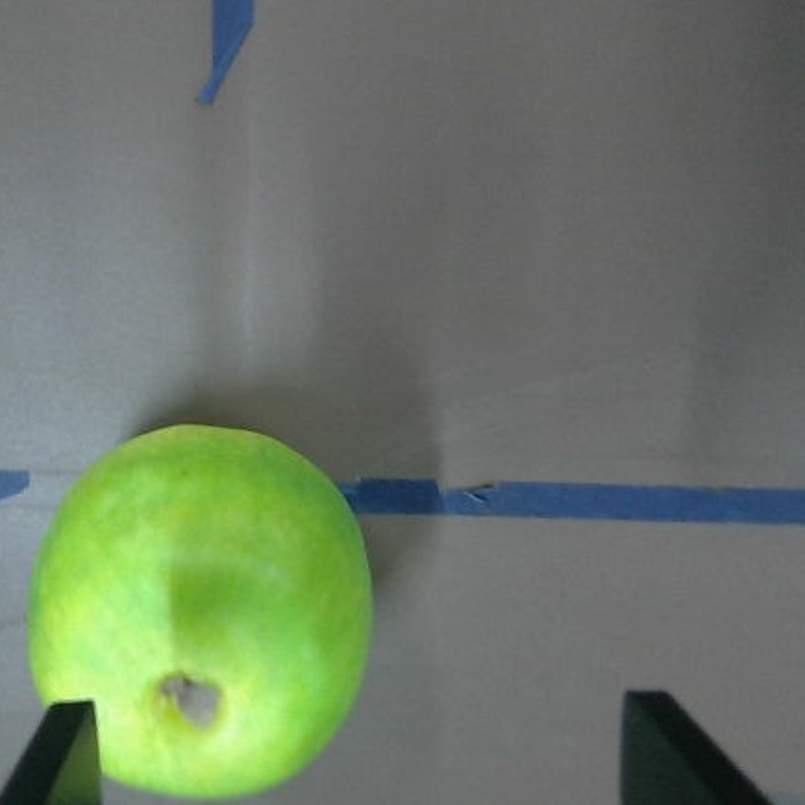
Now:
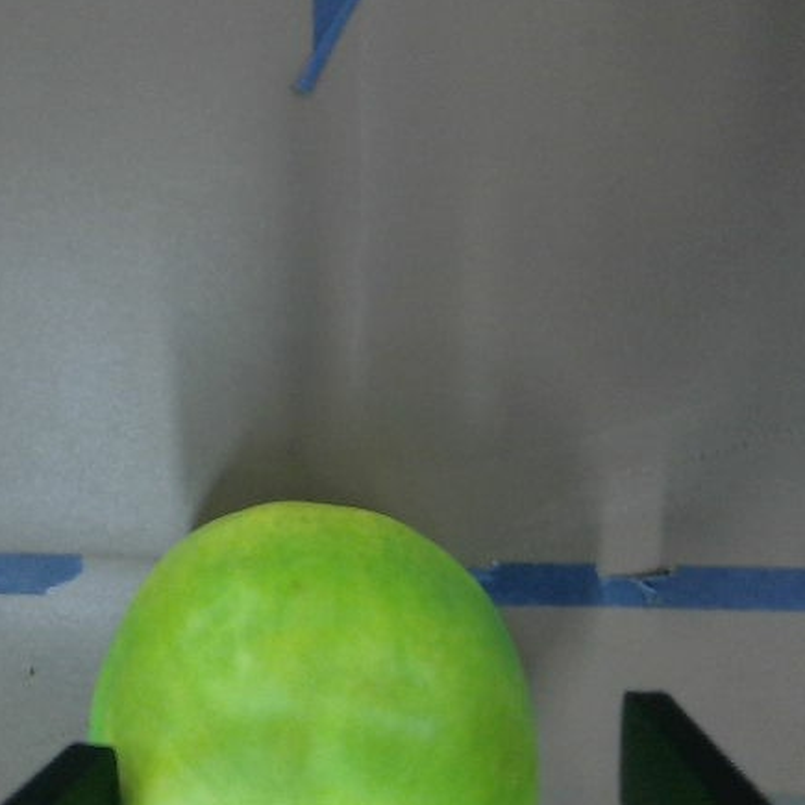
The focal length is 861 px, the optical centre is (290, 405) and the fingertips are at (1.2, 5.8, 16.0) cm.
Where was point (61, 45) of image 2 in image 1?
[18, 62]
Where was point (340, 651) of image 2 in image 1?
[212, 517]
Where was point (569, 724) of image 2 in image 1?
[420, 610]
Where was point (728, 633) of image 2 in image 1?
[540, 536]
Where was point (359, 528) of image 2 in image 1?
[241, 440]
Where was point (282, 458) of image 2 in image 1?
[191, 393]
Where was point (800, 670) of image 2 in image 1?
[596, 567]
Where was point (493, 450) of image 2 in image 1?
[356, 388]
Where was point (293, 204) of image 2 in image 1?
[197, 190]
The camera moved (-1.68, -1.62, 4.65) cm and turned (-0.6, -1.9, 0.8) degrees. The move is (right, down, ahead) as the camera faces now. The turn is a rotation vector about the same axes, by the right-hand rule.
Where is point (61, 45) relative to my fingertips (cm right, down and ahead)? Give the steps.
Match in image 1: (18, 62)
Lens distortion: small
With the camera's turn undone = (18, 62) rotated by (0.6, 1.9, -0.8) degrees = (43, 59)
Disparity in x = 43 - 61 = -18 px
Pixels from centre = 43 - 290 = -247 px
Depth = (focal length * move right - pixels from centre * move ahead) / disparity = (861 * (-1.68) - (-247) * 4.65) / (-18) = (-1446.48 - (-1148.55)) / (-18) = -297.93 / (-18) = 16.6 cm
Right of the camera = (x - centre x) * depth / focal length = (61 - 290) * 16.6 / 861 = -4.4 cm
Down from the camera = (y - centre y) * depth / focal length = (45 - 405) * 16.6 / 861 = -6.9 cm
From the fingertips = (right, down, depth) - fingertips = (-4.4, -6.9, 16.6) - (1.2, 5.8, 16.0) = (-5.6, -12.7, 0.6) cm
Between the fingers? no
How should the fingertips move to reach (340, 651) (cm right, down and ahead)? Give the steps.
Match in image 1: (212, 517)
Lens distortion: small
With the camera's turn undone = (212, 517) rotated by (0.6, 1.9, -0.8) degrees = (242, 508)
Disparity in y = 508 - 651 = -143 px
Pixels from centre = 508 - 405 = 103 px
Depth = (focal length * move down - pixels from centre * move ahead) / disparity = (861 * (-1.62) - 103 * 4.65) / (-143) = (-1394.82 - 478.95) / (-143) = -1873.77 / (-143) = 13.1 cm
Right of the camera = (x - centre x) * depth / focal length = (340 - 290) * 13.1 / 861 = 0.8 cm
Down from the camera = (y - centre y) * depth / focal length = (651 - 405) * 13.1 / 861 = 3.7 cm
From the fingertips = (right, down, depth) - fingertips = (0.8, 3.7, 13.1) - (1.2, 5.8, 16.0) = (-0.4, -2.1, -2.9) cm
Between the fingers? no
